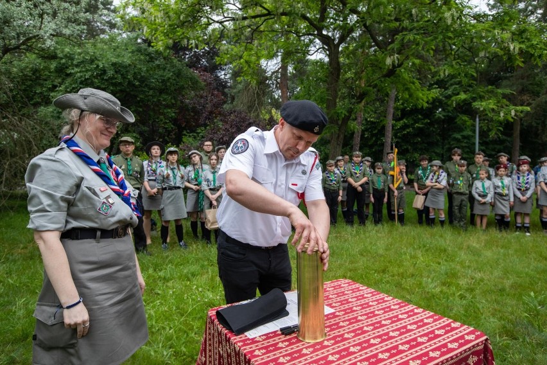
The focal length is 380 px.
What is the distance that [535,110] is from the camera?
2023cm

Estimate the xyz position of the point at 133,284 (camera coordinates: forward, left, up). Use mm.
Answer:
(2139, 787, -575)

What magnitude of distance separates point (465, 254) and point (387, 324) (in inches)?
227

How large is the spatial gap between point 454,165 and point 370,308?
918cm

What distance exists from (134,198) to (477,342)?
2.13 meters

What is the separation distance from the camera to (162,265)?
5.99 metres

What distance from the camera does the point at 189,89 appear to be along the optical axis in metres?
16.5

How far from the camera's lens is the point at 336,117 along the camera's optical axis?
1014 cm

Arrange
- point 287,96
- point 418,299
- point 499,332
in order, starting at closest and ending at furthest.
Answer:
point 499,332
point 418,299
point 287,96

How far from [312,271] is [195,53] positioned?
21337 mm

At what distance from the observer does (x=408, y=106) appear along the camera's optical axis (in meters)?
19.8

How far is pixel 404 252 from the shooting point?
6875 mm

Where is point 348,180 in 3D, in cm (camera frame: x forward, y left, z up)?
(1059, -208, 6)

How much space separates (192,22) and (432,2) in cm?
607

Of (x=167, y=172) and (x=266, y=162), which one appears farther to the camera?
(x=167, y=172)

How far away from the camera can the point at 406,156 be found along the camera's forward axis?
23.8 meters

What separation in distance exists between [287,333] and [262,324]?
156mm

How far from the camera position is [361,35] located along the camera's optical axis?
482 inches

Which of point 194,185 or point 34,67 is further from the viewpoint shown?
point 34,67

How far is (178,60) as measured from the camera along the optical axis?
16281mm

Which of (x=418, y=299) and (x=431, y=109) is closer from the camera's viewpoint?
(x=418, y=299)

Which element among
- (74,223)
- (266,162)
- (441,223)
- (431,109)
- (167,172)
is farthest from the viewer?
(431,109)

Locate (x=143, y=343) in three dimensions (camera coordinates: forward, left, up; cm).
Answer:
(219, 75, -92)
